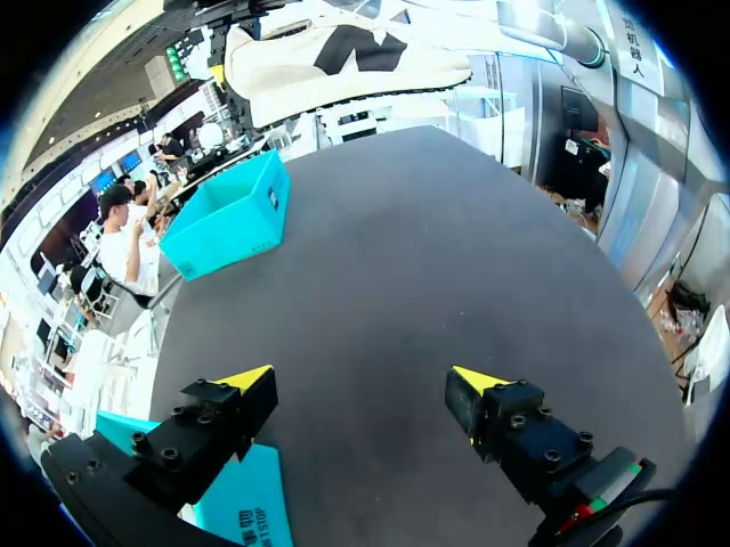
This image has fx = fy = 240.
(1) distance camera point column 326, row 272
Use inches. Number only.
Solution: 16.8
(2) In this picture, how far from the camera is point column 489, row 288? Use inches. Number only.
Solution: 12.9
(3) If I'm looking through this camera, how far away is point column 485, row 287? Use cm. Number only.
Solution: 33.0
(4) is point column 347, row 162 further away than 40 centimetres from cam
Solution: Yes.
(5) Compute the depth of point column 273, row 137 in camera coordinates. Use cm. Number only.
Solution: 212.2
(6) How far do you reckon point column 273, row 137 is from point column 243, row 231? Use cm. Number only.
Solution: 228.1
